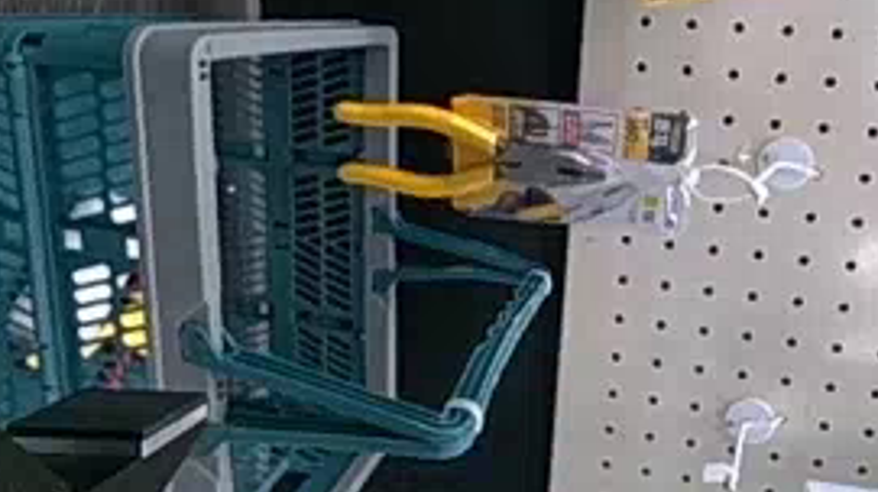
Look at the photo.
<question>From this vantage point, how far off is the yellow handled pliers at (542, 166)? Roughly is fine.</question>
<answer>Seen from the camera, the yellow handled pliers at (542, 166) lies at a depth of 39 cm.</answer>
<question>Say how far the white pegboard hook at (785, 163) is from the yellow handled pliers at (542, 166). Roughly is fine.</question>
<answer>From the white pegboard hook at (785, 163) to the yellow handled pliers at (542, 166) it is 16 cm.</answer>
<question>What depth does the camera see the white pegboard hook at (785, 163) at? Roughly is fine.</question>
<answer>From the viewpoint of this photo, the white pegboard hook at (785, 163) is 44 cm away.</answer>
